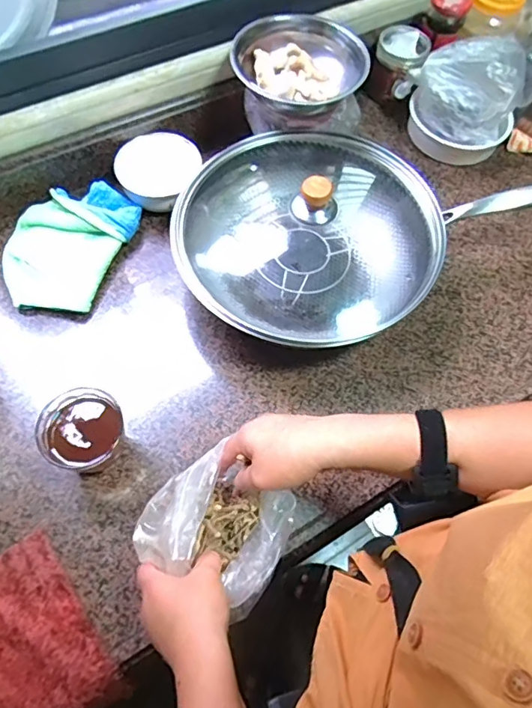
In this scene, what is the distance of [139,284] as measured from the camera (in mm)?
705

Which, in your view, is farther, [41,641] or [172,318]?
[172,318]

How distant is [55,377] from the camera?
64.3 centimetres

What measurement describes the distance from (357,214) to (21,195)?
48.4 cm

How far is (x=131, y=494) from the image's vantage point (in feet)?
1.90

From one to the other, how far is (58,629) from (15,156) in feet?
1.94

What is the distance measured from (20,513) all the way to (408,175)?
63.8 centimetres

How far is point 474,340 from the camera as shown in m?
0.69

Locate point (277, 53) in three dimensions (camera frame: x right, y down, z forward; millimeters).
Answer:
(17, -437, 738)

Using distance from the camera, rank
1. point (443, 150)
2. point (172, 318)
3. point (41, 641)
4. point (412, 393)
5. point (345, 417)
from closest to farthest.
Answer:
1. point (345, 417)
2. point (41, 641)
3. point (412, 393)
4. point (172, 318)
5. point (443, 150)

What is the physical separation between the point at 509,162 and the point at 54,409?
32.02 inches

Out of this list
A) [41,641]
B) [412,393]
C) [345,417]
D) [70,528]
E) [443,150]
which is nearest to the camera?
[345,417]

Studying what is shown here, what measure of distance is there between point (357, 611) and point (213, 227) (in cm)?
59.0

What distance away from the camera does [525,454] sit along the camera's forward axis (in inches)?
15.18

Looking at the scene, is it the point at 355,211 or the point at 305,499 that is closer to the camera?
the point at 305,499

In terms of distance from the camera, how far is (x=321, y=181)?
1.910ft

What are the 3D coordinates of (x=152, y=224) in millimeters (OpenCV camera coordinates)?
(-168, -191, 750)

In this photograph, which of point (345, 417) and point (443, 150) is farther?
point (443, 150)

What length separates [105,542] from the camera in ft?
1.81

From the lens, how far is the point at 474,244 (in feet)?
2.53

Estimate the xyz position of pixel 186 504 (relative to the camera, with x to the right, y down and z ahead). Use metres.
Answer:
(-0.078, 0.147, 0.494)

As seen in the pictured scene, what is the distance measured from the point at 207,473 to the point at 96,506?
158 millimetres

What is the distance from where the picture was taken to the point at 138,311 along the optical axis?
0.71 meters
